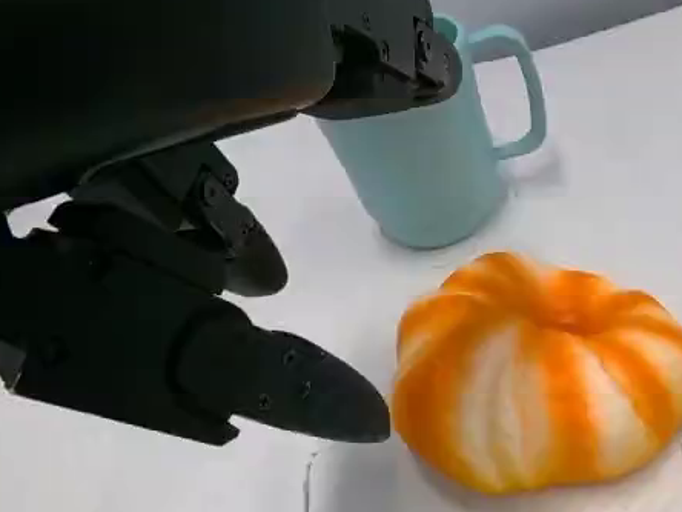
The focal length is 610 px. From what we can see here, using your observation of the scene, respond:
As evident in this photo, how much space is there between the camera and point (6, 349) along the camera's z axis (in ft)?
0.28

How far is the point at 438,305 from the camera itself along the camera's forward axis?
23.3 cm

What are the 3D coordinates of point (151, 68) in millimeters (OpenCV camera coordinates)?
(-20, -20, 65)

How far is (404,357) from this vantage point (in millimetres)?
230

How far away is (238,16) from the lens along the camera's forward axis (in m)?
0.07

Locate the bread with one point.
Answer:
[541,369]

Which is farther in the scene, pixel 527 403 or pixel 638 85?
pixel 638 85

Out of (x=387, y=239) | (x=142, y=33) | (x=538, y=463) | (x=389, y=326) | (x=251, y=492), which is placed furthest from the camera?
(x=387, y=239)

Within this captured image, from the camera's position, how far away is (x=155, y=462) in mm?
298

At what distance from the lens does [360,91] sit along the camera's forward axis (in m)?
0.13

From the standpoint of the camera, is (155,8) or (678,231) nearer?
(155,8)

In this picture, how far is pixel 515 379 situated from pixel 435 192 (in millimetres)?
120

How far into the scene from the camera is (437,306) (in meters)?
0.23

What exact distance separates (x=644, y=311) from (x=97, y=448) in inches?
10.79

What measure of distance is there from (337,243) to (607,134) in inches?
6.54

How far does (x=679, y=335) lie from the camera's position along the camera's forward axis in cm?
20.2

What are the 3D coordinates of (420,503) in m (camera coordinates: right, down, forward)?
(0.030, 0.093, 0.228)

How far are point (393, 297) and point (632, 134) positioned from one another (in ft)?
0.52
